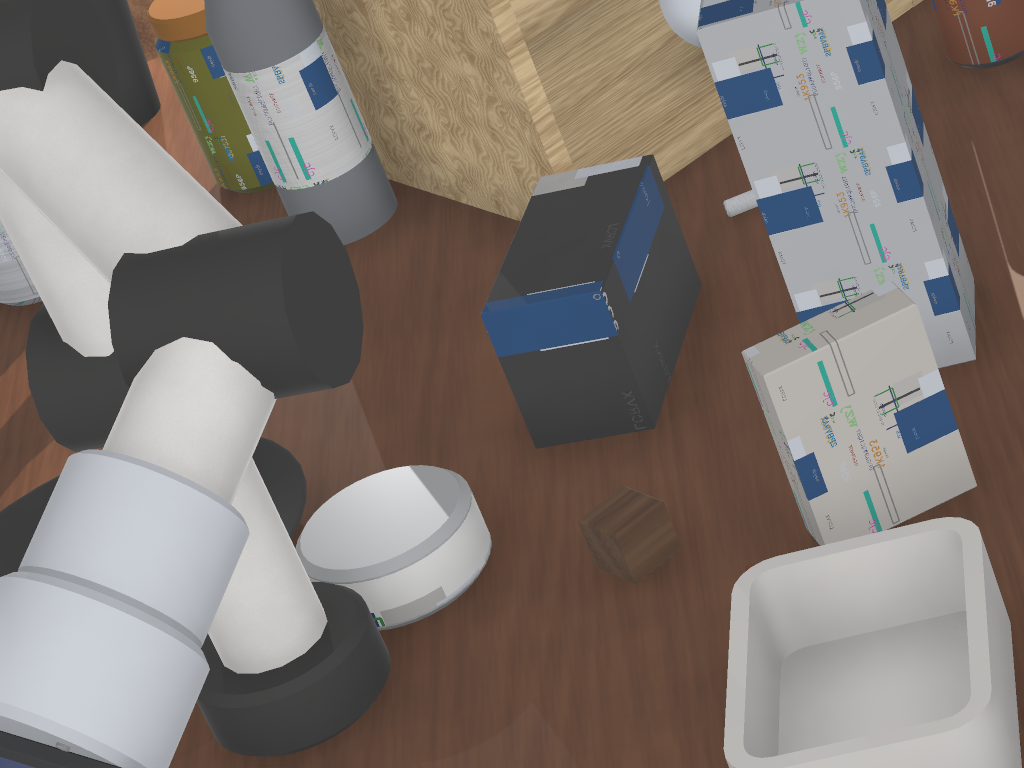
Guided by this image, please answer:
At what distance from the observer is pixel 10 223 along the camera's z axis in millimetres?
1196

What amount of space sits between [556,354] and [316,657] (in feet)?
0.668

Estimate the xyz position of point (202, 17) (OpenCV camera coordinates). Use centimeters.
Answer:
(-17.7, -21.0, 174.9)

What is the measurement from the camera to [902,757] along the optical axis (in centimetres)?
110.0

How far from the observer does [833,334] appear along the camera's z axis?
125.0 centimetres

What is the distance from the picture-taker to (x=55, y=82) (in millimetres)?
1146

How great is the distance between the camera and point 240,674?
4.278 feet

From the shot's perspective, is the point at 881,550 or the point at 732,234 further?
the point at 732,234

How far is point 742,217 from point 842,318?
31.8 cm

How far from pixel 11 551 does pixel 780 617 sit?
461 millimetres

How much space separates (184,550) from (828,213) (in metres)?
0.413

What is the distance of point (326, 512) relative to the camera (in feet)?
4.572

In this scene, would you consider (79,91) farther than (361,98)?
No

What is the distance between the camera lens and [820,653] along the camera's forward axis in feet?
4.027

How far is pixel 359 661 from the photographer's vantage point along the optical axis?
4.267 ft

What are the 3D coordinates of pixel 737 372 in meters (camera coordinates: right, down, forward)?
(0.106, -0.005, 1.441)

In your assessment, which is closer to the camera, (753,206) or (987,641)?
(987,641)

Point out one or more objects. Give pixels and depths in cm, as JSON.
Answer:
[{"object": "can", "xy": [399, 542], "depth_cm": 134.9}]
